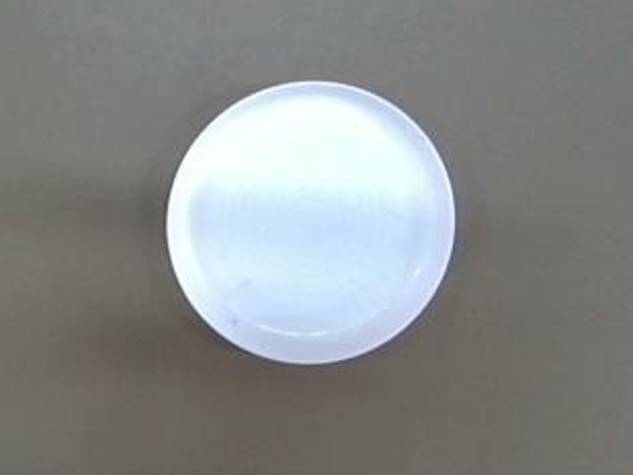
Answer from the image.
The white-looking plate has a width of 7 inches.
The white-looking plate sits 21 inches from the camera.
